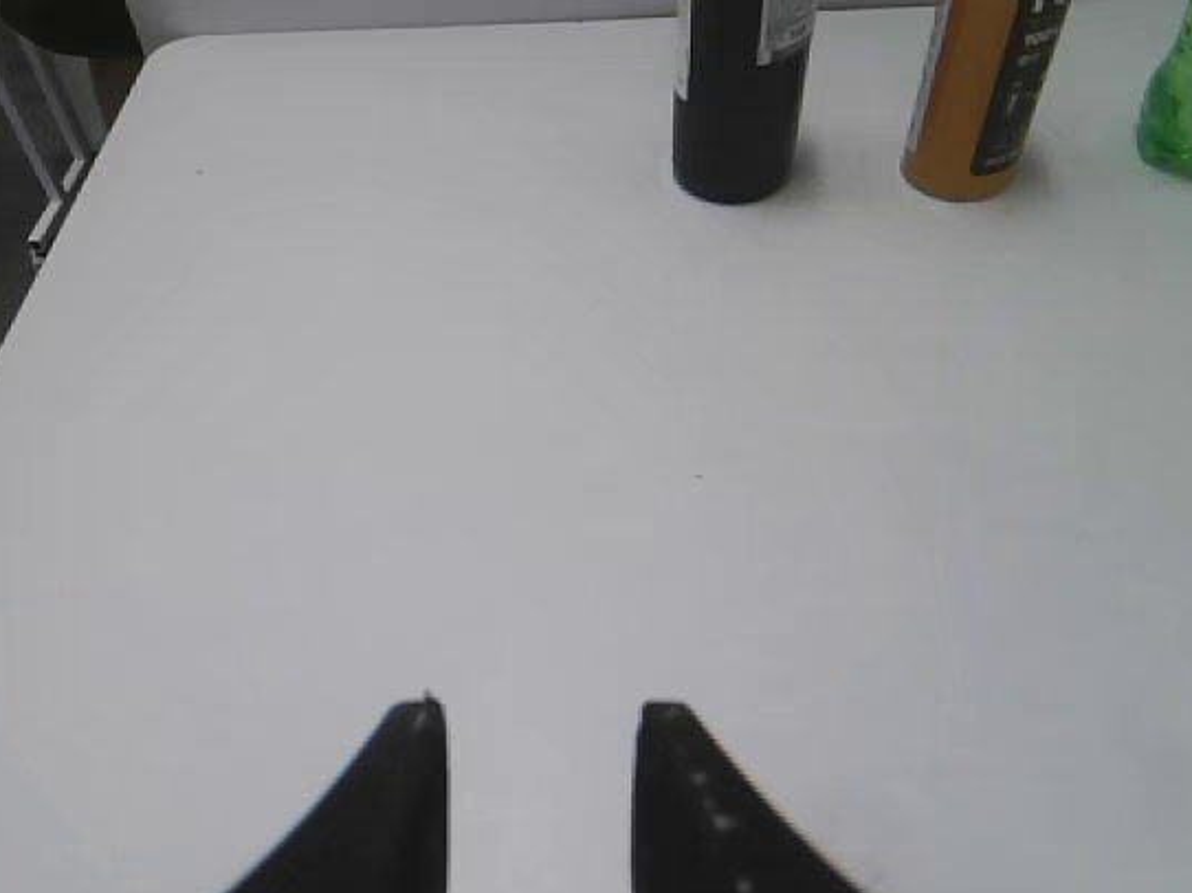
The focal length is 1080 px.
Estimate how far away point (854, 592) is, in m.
0.378
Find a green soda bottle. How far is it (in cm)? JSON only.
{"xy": [1184, 113], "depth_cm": 49.9}
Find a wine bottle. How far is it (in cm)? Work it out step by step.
Position in the image: (744, 100)
Opposite edges: (673, 97), (800, 104)
Size in the image = sqrt((800 - 673)^2 + (104 - 97)^2) = 127 px
True size: about 5.7 cm
Depth = focal length * true size / size in the image = 1080 * 5.7 / 127 = 48.5 cm
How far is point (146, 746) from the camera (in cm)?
35.8
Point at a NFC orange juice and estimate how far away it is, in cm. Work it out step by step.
Position in the image: (990, 100)
Opposite edges: (922, 80), (1037, 107)
Size in the image = sqrt((1037 - 922)^2 + (107 - 80)^2) = 118 px
True size: about 5.0 cm
Depth = focal length * true size / size in the image = 1080 * 5.0 / 118 = 45.8 cm
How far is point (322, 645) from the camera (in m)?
0.378
